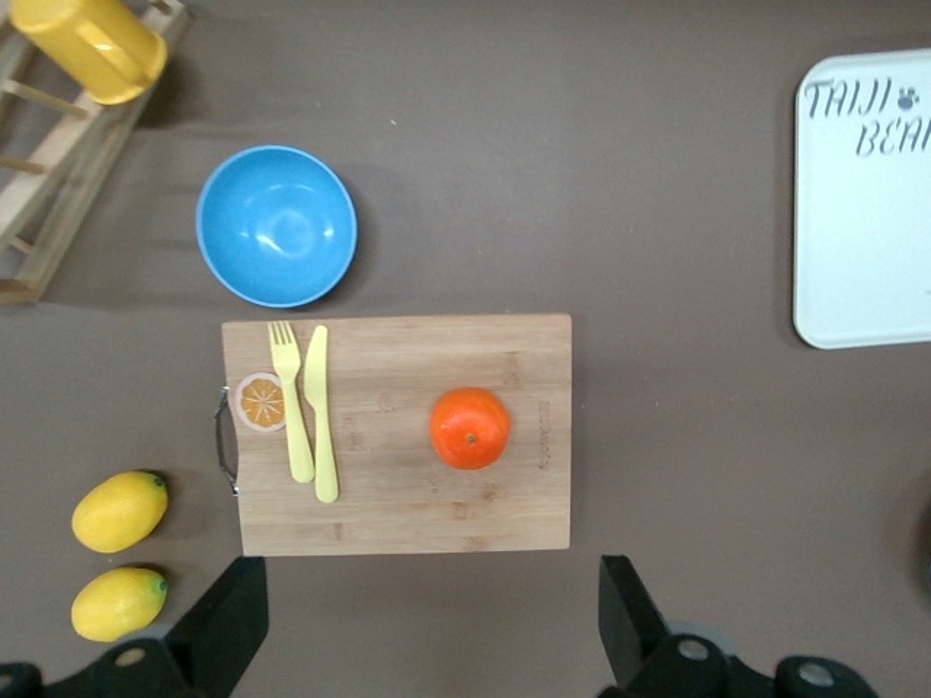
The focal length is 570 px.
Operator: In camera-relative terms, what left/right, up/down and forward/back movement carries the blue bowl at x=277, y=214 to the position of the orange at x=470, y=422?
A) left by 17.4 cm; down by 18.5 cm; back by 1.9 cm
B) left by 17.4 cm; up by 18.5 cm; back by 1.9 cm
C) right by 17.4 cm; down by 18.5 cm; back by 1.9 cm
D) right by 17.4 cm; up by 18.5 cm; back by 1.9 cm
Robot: C
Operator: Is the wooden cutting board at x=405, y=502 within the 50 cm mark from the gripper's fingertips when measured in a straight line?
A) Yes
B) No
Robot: A
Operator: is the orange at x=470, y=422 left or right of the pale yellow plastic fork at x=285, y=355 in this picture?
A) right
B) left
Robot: A
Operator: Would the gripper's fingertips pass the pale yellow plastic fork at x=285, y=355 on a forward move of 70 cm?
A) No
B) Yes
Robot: B
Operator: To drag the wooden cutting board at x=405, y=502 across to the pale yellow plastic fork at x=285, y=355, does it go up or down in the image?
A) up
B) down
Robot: A
